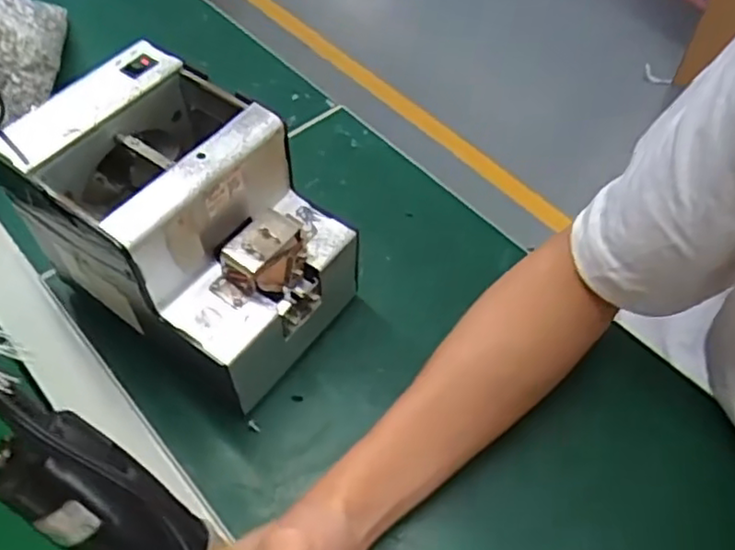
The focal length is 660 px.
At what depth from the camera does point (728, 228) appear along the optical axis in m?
0.33

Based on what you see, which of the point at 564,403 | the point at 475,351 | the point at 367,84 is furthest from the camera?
the point at 367,84

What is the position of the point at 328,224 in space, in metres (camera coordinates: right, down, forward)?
(-0.025, -0.033, 0.429)

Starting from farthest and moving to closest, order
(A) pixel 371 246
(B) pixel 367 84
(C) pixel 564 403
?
(B) pixel 367 84, (A) pixel 371 246, (C) pixel 564 403

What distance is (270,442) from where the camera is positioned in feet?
1.41

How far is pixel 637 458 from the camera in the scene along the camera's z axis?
0.42 metres

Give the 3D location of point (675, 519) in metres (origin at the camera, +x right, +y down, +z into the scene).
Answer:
(0.188, 0.149, 0.402)

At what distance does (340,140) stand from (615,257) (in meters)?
0.29

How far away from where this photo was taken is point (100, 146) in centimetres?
40.4

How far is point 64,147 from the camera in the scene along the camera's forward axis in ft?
1.22

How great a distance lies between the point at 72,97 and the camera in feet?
1.30

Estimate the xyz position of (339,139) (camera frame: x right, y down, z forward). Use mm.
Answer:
(-25, -122, 595)

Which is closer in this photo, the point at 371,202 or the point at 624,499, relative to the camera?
the point at 624,499

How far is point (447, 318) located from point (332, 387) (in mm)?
101

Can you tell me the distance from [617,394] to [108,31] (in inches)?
23.14

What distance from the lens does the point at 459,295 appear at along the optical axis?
0.50m

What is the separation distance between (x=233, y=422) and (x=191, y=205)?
15.2 cm

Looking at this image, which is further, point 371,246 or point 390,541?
point 371,246

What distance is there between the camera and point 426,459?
37.0 cm

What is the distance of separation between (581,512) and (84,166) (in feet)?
1.21

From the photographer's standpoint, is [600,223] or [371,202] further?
[371,202]

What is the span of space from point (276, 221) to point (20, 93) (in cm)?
31.1

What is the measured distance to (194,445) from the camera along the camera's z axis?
423 mm
